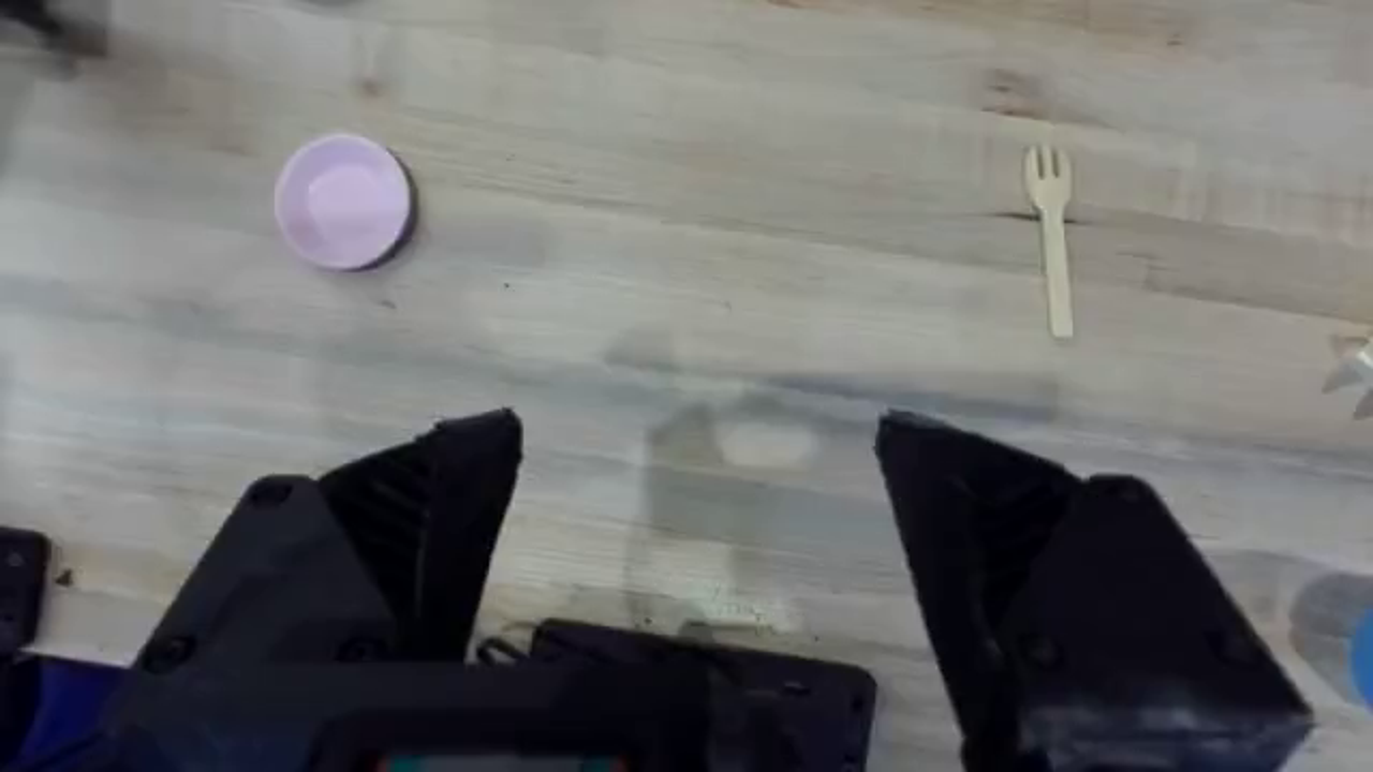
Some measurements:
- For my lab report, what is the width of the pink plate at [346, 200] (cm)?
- about 8.1 centimetres
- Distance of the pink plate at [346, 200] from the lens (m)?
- about 0.466 metres
